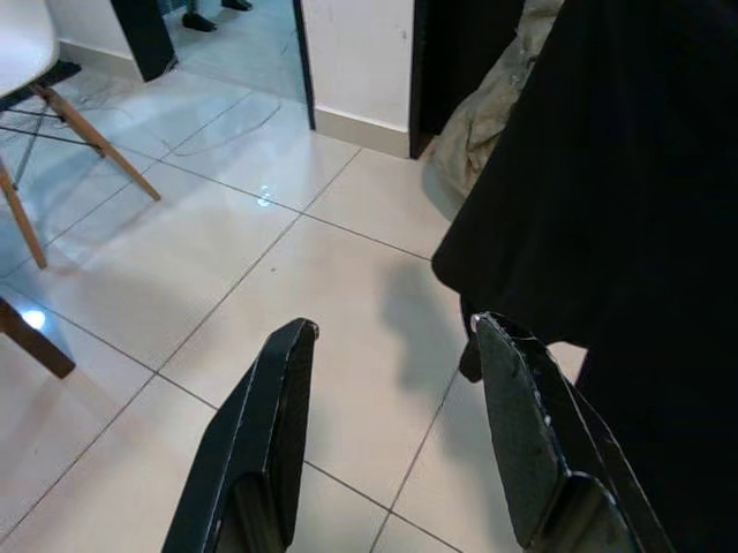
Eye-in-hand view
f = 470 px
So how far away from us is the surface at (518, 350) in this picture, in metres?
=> 0.087 metres.
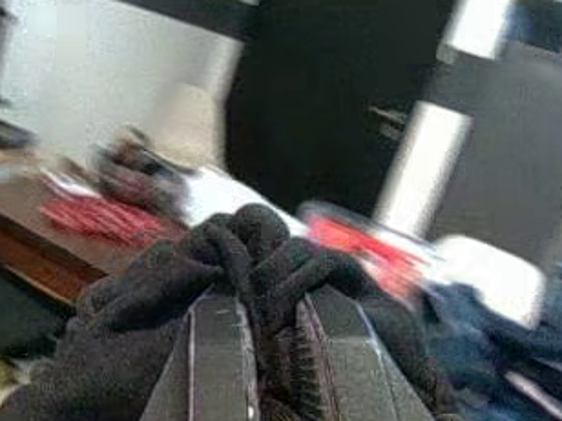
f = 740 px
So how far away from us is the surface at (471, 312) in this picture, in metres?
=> 0.958 metres.
